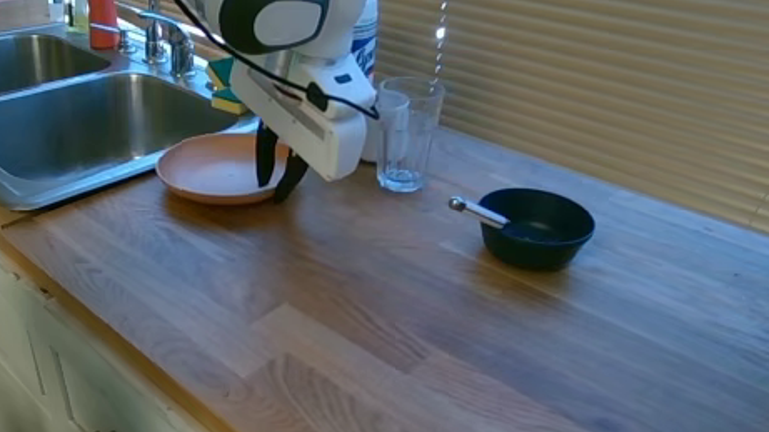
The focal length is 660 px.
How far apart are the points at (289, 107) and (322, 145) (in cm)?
6.4
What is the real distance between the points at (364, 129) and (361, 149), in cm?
2.3
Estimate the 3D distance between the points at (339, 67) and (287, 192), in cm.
17.9
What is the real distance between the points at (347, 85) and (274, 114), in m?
0.112
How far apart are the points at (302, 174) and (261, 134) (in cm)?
7.2
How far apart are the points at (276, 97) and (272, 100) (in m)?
0.006
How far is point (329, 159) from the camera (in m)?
0.700
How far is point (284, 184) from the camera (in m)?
0.791
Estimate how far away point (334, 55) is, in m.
0.661
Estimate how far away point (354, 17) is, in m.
0.643
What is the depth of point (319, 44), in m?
0.648
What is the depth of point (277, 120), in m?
0.749
